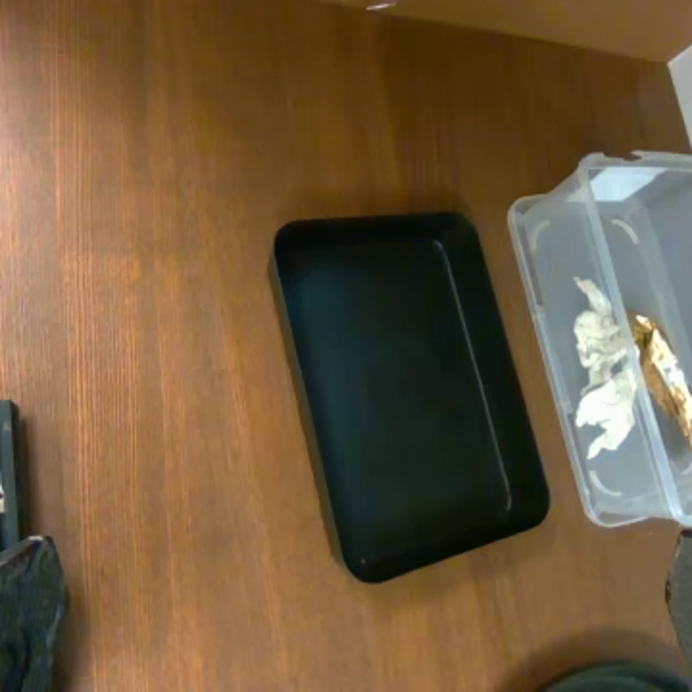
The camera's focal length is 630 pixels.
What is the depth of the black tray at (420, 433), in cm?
51.3
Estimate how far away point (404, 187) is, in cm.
57.4
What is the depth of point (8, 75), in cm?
45.2
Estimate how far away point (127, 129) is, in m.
0.48
